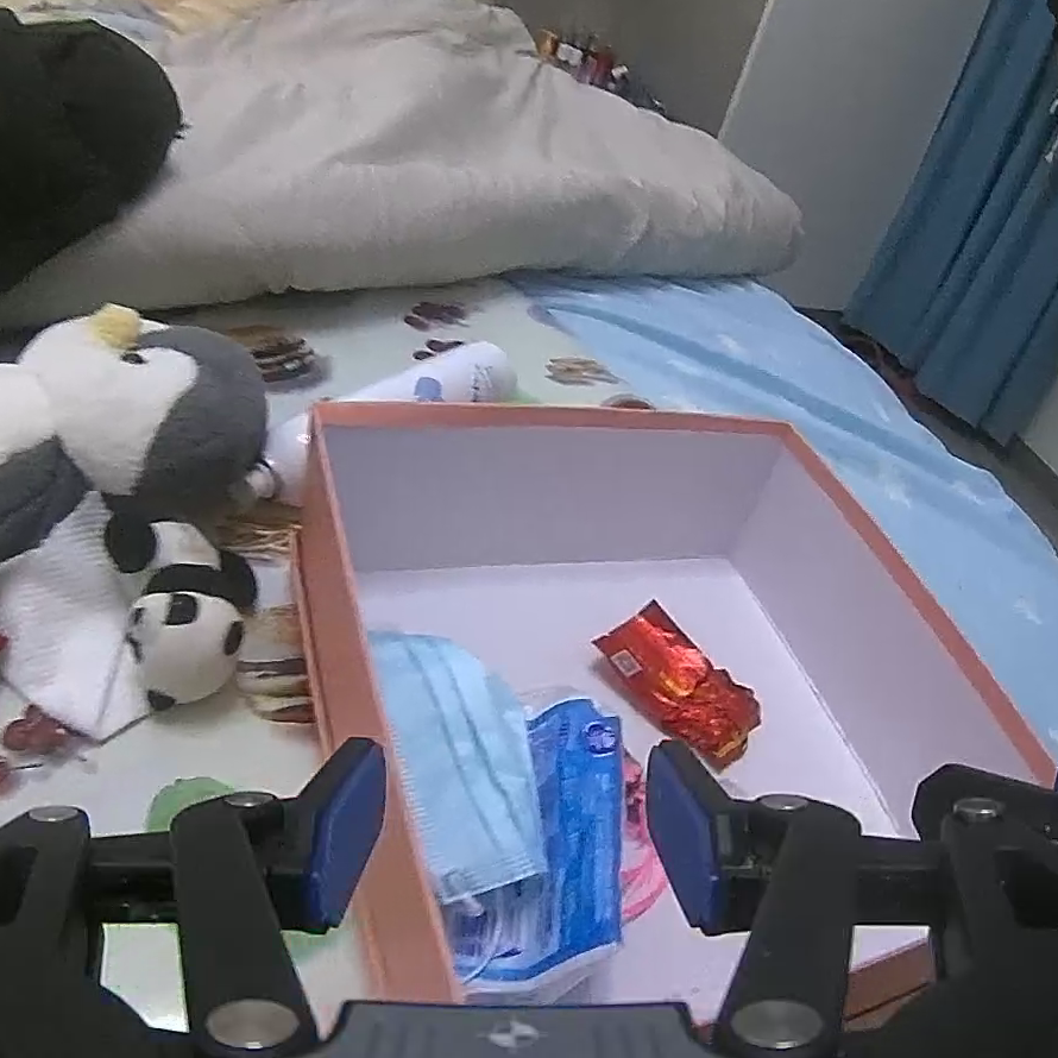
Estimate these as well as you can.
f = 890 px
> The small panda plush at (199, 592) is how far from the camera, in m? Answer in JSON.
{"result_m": 0.426}
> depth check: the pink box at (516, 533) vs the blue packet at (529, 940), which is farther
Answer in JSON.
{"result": "pink box"}
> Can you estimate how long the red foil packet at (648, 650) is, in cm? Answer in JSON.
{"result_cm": 10.2}
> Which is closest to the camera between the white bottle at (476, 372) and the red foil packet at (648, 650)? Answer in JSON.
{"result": "red foil packet"}
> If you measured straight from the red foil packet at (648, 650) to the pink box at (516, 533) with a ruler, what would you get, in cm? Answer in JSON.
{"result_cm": 11.0}
